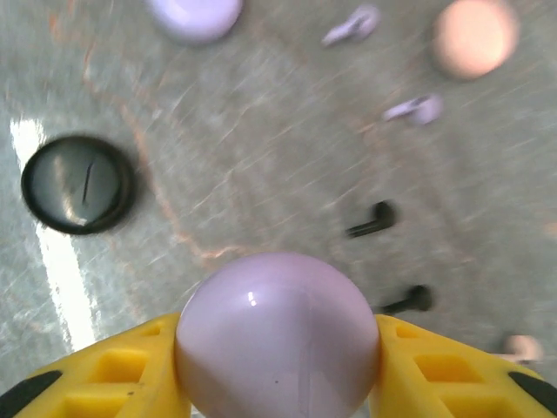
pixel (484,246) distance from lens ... 220 millimeters
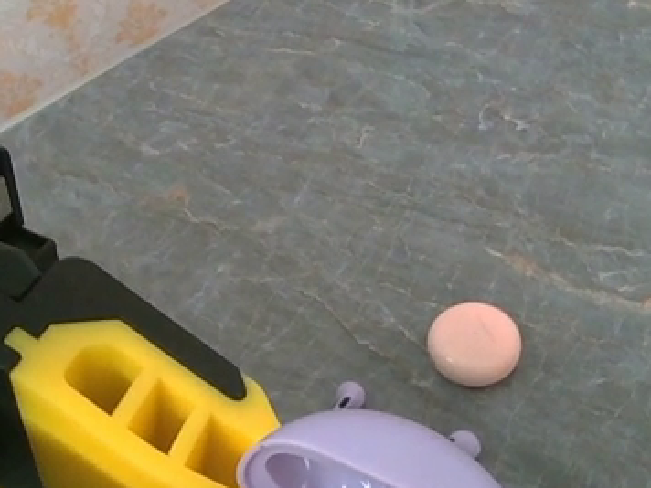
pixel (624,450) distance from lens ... 363 millimeters
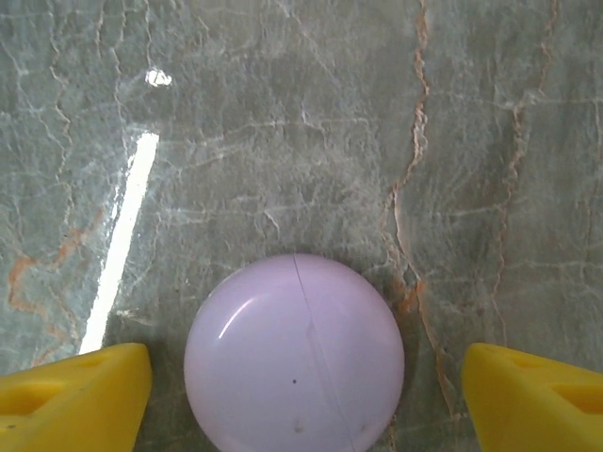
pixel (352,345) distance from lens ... 78 millimeters
